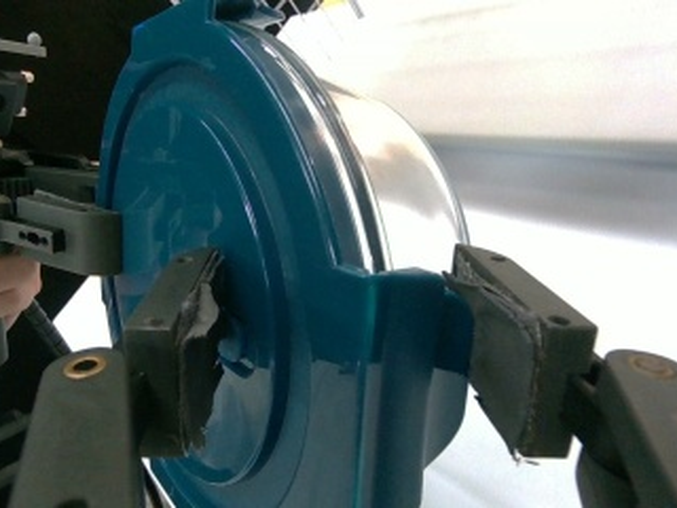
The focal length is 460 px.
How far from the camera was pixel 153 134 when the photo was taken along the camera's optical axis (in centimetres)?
13.4

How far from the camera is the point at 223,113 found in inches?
3.75

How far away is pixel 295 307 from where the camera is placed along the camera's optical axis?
8.4 centimetres

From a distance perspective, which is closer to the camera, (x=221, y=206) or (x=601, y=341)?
(x=221, y=206)

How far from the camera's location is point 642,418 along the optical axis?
6.0 centimetres

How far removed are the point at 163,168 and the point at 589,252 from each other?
20.2 cm

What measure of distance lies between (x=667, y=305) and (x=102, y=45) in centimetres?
121.6

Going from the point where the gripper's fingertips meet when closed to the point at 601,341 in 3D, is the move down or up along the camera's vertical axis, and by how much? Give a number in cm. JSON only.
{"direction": "down", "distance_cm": 3.0}

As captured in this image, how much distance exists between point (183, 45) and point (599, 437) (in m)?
0.113

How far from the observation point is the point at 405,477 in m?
0.079

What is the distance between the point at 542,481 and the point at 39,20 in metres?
1.233

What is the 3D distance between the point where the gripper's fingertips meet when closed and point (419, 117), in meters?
0.251

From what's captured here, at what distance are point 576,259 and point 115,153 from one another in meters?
0.215

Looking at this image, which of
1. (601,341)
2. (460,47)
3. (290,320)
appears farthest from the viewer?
(460,47)

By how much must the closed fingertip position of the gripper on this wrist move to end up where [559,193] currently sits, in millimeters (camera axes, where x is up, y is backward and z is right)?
(41, -147, 120)

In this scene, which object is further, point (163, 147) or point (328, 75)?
point (328, 75)

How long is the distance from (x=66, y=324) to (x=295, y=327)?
19.50 inches

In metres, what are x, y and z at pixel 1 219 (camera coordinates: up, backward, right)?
(0.013, -0.156, -0.123)

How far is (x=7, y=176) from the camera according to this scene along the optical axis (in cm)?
20.6

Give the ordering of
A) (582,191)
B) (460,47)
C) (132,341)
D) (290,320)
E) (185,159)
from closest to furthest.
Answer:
(132,341)
(290,320)
(185,159)
(582,191)
(460,47)

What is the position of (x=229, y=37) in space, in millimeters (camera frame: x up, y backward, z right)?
(44, -90, -22)

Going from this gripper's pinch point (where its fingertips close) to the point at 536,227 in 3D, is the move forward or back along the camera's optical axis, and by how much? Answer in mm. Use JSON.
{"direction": "forward", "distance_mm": 143}

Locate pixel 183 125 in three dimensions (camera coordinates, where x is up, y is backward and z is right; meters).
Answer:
(0.033, -0.114, -0.040)

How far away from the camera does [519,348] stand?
76 millimetres

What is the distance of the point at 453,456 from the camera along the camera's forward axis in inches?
8.42

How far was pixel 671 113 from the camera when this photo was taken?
235 mm

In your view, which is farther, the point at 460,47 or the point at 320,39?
the point at 320,39
